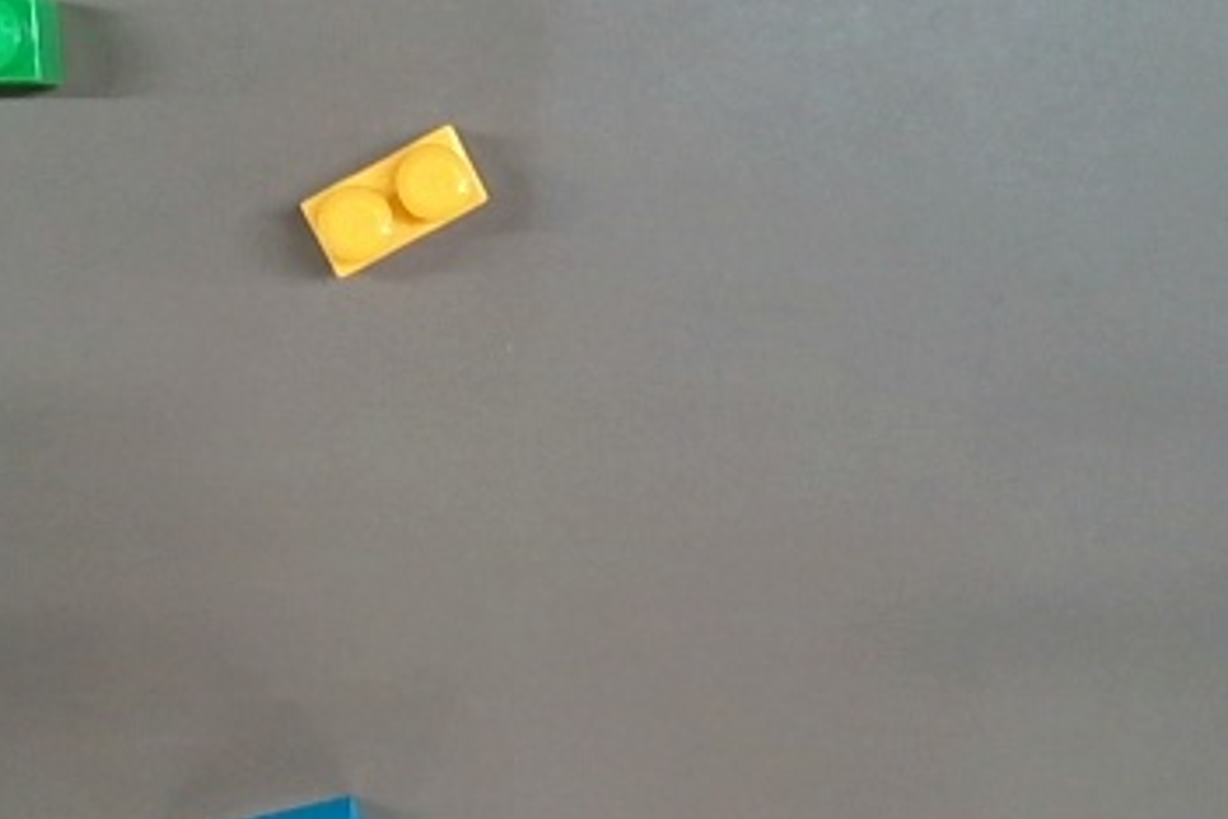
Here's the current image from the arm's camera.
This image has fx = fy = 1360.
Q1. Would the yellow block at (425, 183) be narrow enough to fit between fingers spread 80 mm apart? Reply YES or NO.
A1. YES

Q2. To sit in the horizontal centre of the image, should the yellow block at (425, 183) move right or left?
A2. Right

